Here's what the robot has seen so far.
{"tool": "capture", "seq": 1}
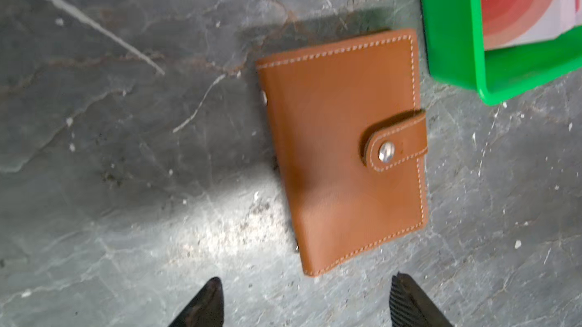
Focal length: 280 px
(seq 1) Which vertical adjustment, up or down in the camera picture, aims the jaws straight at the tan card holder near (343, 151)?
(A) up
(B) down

(A)

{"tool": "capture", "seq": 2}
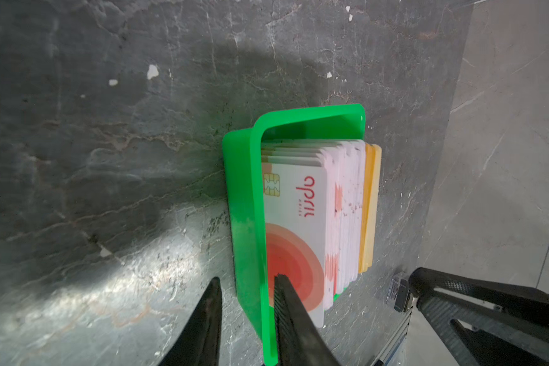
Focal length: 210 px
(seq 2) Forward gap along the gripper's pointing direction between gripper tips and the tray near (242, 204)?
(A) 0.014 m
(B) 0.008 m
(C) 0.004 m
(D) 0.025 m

(D)

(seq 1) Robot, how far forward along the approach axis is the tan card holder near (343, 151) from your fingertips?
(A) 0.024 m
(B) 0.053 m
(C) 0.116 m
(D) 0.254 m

(B)

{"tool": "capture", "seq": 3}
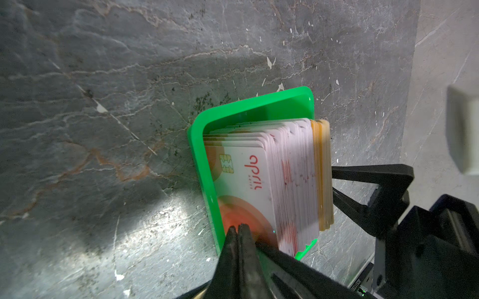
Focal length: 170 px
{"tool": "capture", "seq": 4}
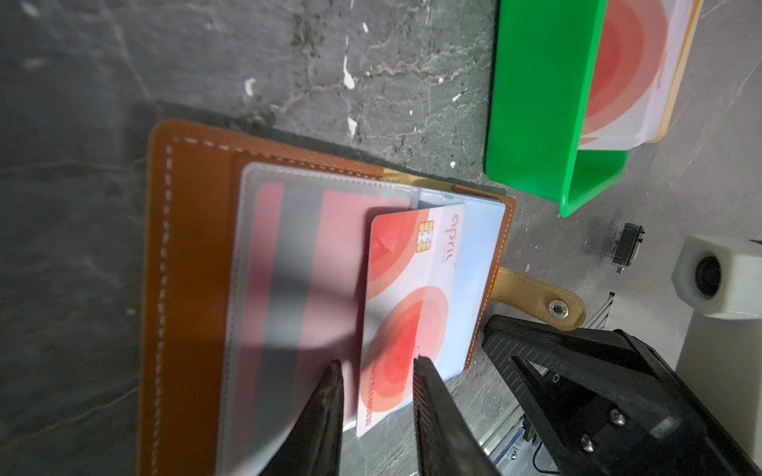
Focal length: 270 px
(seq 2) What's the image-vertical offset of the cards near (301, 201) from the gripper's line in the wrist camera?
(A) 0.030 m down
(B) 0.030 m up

(B)

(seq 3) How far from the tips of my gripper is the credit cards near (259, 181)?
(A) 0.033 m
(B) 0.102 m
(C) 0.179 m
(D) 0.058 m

(A)

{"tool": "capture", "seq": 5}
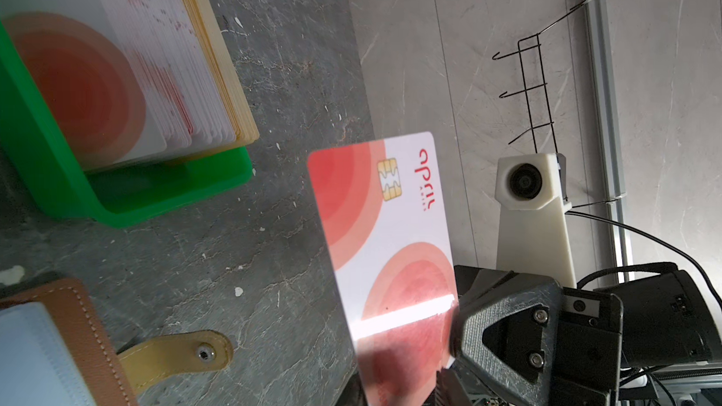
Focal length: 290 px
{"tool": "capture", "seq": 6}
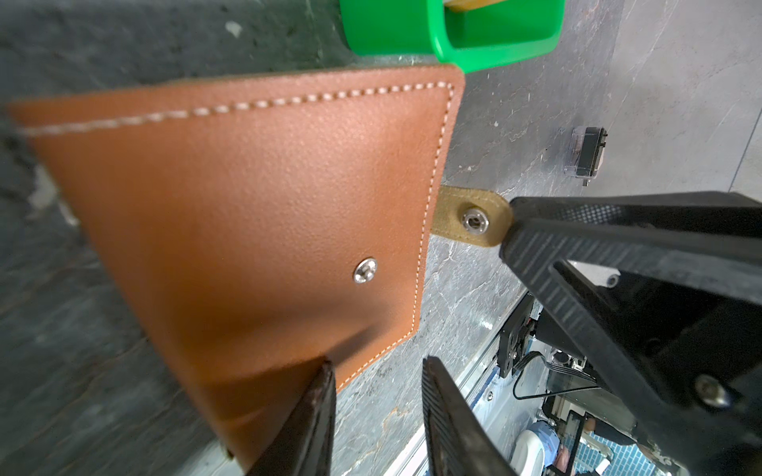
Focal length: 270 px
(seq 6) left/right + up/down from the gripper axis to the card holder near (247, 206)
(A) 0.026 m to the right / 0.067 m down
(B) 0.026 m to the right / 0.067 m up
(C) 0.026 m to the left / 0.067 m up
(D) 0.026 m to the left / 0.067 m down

(C)

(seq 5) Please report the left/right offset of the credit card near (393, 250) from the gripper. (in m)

0.002 m to the left

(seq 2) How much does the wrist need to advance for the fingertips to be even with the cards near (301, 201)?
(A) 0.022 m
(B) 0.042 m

(A)

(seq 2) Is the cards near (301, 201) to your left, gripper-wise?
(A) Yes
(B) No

(B)

